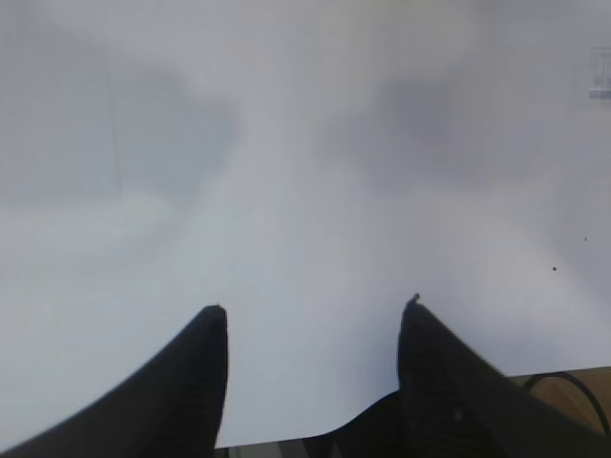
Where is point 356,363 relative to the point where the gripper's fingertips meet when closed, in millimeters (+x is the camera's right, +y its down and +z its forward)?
(28, 57, 157)

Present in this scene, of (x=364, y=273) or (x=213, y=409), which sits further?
(x=364, y=273)

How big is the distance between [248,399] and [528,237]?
194 millimetres

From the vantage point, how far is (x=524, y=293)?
297 mm

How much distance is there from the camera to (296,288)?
266mm

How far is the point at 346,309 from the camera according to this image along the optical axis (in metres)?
0.273

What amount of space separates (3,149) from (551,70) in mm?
302

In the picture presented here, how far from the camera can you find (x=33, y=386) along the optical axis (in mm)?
242

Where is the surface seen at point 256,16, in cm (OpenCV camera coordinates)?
(-2.6, -10.2, 24.5)

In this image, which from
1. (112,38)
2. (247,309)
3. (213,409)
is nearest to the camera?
(213,409)

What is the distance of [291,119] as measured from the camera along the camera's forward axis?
0.255 metres

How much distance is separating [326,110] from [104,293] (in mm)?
152

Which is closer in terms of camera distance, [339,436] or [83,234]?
[83,234]

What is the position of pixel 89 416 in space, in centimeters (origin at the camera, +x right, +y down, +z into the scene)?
(-3.3, 3.1, 7.2)

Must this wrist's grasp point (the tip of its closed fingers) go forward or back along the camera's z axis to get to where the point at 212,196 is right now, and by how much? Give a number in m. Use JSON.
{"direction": "forward", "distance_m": 0.130}

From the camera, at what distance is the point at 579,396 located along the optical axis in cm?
33.9

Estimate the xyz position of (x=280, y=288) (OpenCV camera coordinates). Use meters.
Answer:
(-0.014, 0.042, 0.264)

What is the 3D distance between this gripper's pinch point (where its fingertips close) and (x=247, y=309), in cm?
14.6

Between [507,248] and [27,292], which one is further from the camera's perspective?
[507,248]

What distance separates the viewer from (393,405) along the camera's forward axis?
0.935 feet

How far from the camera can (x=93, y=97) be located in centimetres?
23.4

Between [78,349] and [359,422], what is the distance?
6.42 inches

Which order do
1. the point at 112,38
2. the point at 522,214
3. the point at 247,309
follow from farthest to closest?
the point at 522,214 > the point at 247,309 > the point at 112,38

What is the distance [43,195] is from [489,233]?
0.248 m

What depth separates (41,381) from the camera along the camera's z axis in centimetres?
24.2

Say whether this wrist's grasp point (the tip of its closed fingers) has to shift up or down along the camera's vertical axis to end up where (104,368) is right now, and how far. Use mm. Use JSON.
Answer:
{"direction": "down", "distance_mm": 50}

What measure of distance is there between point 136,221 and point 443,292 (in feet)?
0.595
